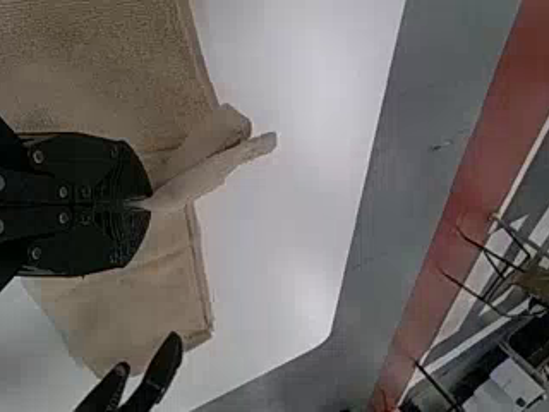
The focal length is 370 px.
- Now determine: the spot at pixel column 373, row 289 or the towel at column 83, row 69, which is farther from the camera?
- The spot at pixel column 373, row 289.
